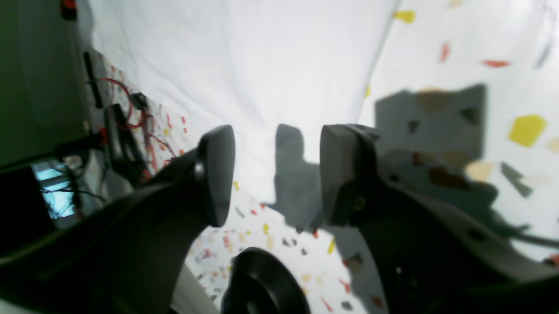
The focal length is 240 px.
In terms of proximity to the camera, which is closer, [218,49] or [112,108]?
[218,49]

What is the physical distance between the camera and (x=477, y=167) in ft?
0.346

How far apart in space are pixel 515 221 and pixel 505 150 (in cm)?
3.2

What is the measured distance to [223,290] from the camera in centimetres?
33.8

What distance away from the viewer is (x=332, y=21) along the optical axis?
0.130m

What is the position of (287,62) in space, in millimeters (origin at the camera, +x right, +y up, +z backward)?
(2, 64, -157)

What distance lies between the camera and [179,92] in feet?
0.872

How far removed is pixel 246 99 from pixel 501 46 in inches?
6.12

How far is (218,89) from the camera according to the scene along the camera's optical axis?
0.710ft

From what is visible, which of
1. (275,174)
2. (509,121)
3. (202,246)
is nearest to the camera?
(509,121)

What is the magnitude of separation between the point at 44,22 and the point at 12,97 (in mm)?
180

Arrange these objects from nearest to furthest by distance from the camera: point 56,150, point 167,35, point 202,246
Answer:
1. point 167,35
2. point 202,246
3. point 56,150

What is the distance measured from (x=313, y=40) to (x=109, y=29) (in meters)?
0.388

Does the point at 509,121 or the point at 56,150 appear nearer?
the point at 509,121

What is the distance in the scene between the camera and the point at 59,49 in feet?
1.711

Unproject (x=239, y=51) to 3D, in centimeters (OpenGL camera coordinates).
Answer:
(-3.5, 8.4, -18.4)

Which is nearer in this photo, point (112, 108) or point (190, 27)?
point (190, 27)

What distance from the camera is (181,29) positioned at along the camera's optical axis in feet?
0.750

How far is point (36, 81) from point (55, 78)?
1.35 inches

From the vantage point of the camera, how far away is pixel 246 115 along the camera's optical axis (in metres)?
0.200

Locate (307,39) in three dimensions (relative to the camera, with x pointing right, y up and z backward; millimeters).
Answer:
(14, 72, -143)

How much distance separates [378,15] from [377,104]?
43 millimetres

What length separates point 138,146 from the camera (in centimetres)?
42.5
